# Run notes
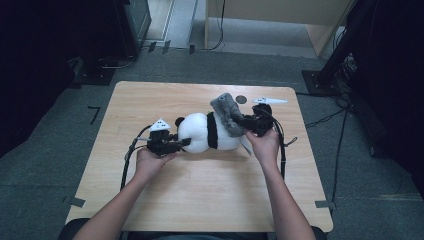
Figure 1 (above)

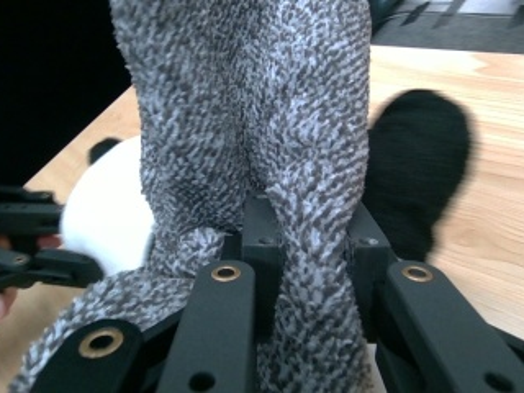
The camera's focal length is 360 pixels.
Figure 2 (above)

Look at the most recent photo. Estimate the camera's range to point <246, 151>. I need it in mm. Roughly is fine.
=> 101 mm
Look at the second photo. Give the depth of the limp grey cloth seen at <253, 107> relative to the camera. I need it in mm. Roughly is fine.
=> 94 mm
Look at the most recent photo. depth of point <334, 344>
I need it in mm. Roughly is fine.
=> 74 mm
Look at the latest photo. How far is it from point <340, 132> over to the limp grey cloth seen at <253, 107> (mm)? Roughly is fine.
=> 25 mm
